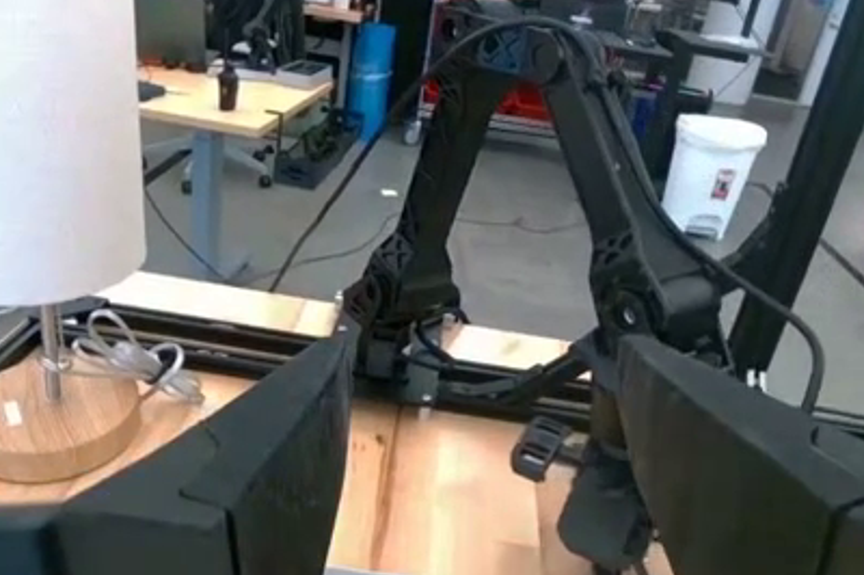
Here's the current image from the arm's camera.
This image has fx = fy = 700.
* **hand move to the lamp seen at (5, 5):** left by 269 mm, up by 52 mm, forward by 351 mm
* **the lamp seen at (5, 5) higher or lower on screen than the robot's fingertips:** higher
